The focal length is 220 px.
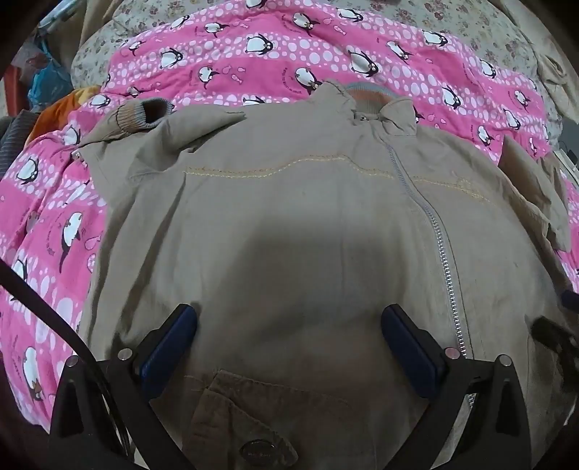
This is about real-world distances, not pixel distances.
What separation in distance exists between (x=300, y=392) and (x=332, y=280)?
2.30 inches

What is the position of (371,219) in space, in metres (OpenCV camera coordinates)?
(0.052, -0.015, 0.136)

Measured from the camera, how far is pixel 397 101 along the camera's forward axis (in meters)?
0.244

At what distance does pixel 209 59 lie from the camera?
289mm

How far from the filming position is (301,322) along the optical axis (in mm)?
101

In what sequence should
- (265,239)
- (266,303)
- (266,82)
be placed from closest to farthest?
(266,303) < (265,239) < (266,82)

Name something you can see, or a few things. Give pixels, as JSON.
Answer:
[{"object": "floral sheet", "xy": [452, 21]}]

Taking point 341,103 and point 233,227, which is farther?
point 341,103

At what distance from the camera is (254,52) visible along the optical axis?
282 millimetres

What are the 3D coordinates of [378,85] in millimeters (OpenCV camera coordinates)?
(152, -271, 290)

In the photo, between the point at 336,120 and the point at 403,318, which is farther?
the point at 336,120

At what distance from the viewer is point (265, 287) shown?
0.111 meters

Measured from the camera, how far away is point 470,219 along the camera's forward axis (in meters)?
0.142

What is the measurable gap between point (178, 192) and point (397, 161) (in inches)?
7.65

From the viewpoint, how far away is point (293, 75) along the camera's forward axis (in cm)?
30.1

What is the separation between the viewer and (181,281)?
111mm

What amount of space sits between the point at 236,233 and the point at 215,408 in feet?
0.316

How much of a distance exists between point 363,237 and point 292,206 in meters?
0.048
